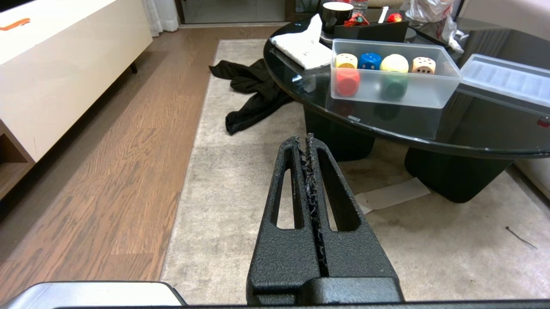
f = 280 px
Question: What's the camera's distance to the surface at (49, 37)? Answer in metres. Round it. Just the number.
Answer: 0.96

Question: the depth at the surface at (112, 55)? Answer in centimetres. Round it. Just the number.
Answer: 132

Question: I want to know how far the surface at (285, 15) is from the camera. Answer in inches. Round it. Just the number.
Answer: 94

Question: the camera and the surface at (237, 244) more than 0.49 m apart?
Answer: yes

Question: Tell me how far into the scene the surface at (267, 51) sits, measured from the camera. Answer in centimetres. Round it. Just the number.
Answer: 82

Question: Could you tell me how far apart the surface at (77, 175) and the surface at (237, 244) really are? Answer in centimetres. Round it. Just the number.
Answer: 68

